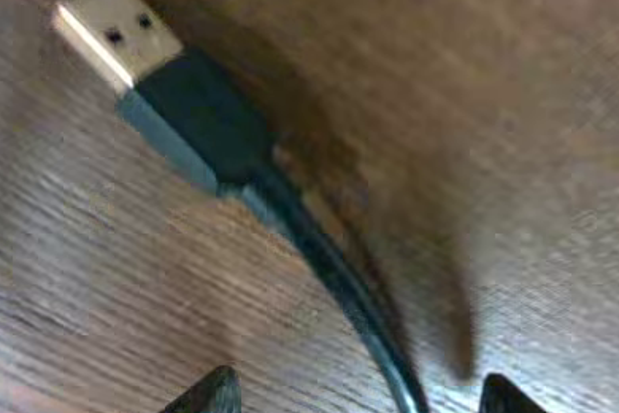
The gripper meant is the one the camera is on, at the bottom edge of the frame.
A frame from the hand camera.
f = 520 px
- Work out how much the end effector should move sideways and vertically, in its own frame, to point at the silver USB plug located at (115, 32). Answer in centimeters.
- Left 3.6 cm / up 6.3 cm.
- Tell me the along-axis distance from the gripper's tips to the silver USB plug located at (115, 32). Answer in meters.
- 0.007 m.
